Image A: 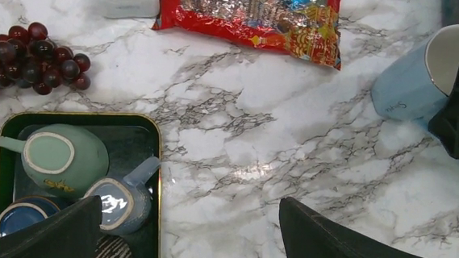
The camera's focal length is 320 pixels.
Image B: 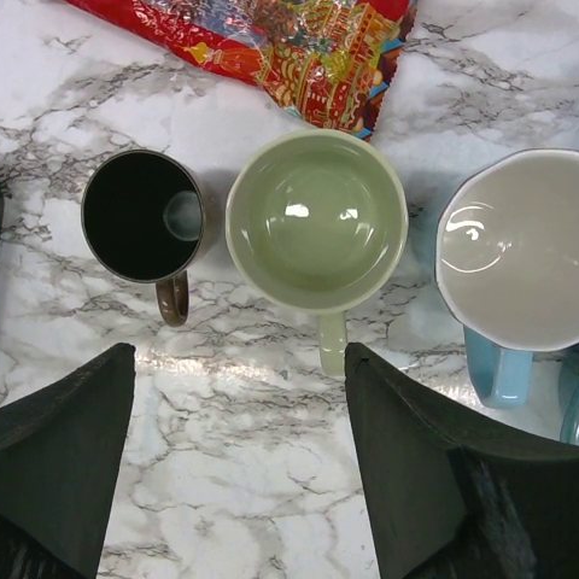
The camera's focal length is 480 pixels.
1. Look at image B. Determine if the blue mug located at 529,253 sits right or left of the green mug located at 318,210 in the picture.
right
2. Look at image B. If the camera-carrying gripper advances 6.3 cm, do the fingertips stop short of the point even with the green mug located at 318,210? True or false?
True.
